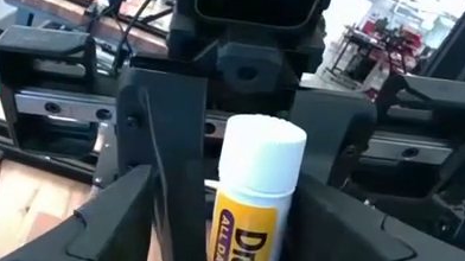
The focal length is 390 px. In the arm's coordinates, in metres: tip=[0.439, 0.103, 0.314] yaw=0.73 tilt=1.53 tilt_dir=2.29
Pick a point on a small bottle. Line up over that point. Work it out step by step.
Small bottle: at (265, 142)
Spot straight below the gripper: (203, 224)
Offset right in the image ≈ -0.001 m
Offset up in the image ≈ -0.018 m (measured in the arm's xy plane; from this camera angle, the point appears above the landing spot)
Image right, in the arm's axes = (cos(yaw), sin(yaw)) = (cos(0.73), sin(0.73)) = (0.745, 0.667)
Image up, in the arm's axes = (-sin(yaw), cos(yaw)) = (-0.667, 0.745)
Move = offset right × image right + offset up × image up = -0.001 × (0.745, 0.667) + (-0.018) × (-0.667, 0.745) = (0.011, -0.014) m
Target = tip + move = (0.439, 0.103) + (0.011, -0.014) = (0.450, 0.089) m
Distance to move = √(0.011² + (-0.014)²) = 0.018 m
Already lined up (within 0.02 m)? 0.018 < 0.02, so yes
